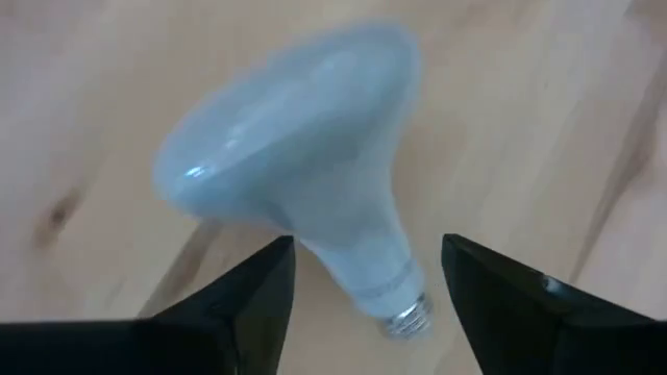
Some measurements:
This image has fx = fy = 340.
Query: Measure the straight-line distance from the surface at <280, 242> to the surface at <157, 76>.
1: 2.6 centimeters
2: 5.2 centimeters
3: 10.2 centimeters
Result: 3: 10.2 centimeters
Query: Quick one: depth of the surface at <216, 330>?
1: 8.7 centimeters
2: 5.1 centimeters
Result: 2: 5.1 centimeters
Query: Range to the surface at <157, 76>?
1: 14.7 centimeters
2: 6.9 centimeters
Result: 1: 14.7 centimeters
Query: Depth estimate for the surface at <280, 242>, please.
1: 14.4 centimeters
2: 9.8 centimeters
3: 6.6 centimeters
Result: 2: 9.8 centimeters
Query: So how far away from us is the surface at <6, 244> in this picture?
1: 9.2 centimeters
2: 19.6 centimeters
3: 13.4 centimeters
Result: 3: 13.4 centimeters
